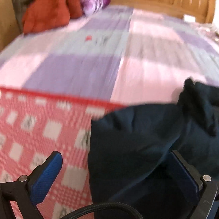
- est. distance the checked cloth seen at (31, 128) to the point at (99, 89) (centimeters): 17.1
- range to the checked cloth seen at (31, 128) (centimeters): 18.3
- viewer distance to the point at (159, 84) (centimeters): 23.5
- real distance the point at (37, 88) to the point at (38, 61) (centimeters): 14.0
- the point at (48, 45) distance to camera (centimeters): 35.0
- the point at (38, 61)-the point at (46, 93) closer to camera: point at (46, 93)
